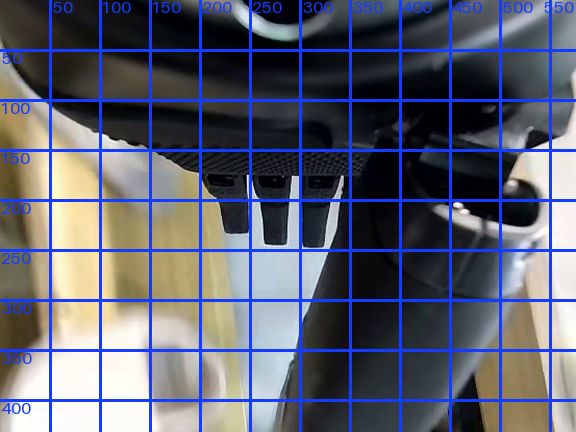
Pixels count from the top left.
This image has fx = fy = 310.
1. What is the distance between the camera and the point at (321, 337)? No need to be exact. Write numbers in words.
sixty-three millimetres
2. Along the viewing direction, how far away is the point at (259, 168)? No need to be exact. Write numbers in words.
eighty-eight millimetres
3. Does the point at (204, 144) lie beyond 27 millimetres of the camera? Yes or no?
yes
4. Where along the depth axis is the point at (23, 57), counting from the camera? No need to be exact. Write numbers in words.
fifty-two millimetres
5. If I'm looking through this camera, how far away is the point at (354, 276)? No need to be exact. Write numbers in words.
fifty-four millimetres
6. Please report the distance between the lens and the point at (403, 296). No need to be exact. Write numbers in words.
forty-nine millimetres
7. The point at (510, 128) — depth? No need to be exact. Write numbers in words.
forty-seven millimetres
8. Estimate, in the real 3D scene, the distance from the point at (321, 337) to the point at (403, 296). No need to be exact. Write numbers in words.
twenty-two millimetres
